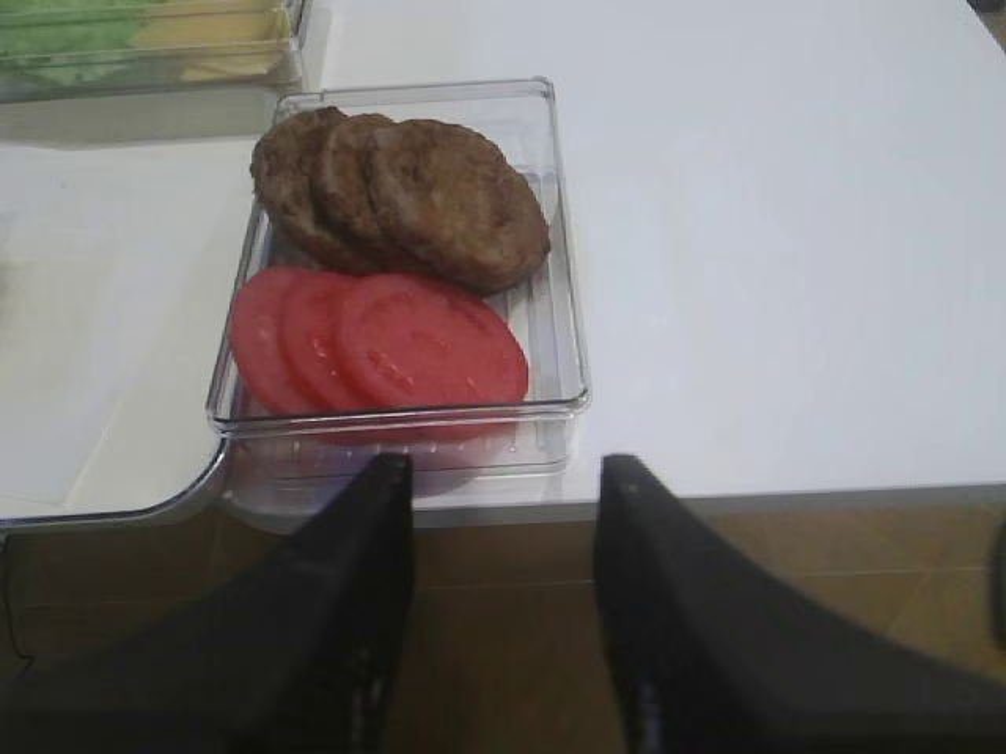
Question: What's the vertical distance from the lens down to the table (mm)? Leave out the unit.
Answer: 270

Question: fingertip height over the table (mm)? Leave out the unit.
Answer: 157

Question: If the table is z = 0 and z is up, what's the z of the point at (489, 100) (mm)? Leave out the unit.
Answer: 26

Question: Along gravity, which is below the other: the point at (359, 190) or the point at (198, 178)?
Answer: point at (198, 178)

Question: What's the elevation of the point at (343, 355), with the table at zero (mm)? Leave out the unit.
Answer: 45

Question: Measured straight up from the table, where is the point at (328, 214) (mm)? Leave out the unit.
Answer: 49

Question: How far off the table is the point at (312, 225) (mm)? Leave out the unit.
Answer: 46

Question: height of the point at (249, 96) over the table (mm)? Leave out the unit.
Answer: 21

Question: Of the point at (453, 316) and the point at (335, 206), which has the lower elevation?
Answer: point at (453, 316)

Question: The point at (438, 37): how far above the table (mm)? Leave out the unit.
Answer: 0

